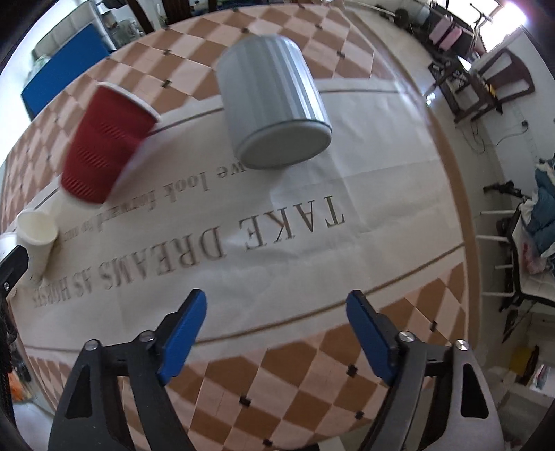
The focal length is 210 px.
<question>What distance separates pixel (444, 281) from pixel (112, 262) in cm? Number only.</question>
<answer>39.3</answer>
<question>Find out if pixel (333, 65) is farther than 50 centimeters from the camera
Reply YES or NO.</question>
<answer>NO</answer>
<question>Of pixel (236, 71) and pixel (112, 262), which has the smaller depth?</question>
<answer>pixel (236, 71)</answer>
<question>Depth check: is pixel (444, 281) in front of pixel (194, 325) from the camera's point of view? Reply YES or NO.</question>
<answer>NO</answer>
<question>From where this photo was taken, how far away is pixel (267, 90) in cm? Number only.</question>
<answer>12.3</answer>
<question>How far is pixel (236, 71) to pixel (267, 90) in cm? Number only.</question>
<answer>3.8</answer>
